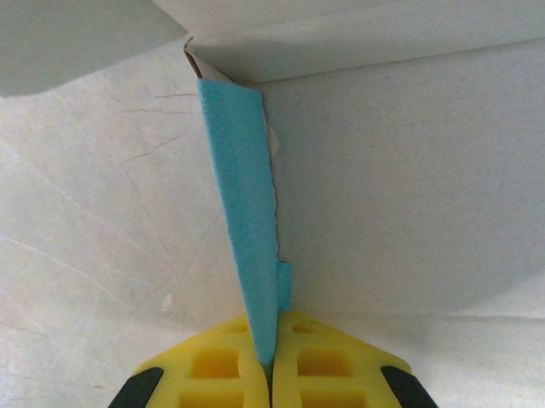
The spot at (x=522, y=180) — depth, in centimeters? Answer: About 8.1 centimetres.
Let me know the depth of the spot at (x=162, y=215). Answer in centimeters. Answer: The spot at (x=162, y=215) sits about 9.1 centimetres away.
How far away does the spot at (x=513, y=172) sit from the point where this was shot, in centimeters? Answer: Roughly 8.1 centimetres.
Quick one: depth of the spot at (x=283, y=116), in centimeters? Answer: Somewhere near 8.2 centimetres.
